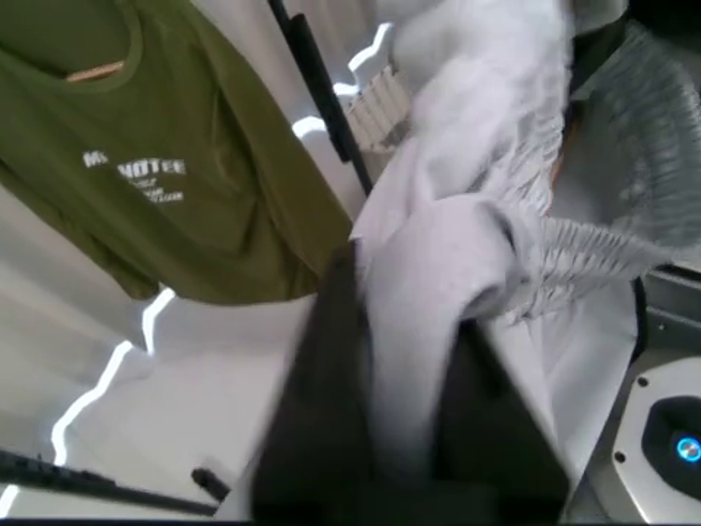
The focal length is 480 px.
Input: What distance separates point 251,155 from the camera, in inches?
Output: 22.5 inches.
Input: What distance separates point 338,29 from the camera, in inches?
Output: 69.6 inches.
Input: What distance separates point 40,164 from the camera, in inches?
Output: 22.1 inches.
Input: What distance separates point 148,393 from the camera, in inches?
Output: 54.1 inches.
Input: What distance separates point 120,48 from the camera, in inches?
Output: 18.2 inches.
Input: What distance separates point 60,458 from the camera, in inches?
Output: 52.5 inches.
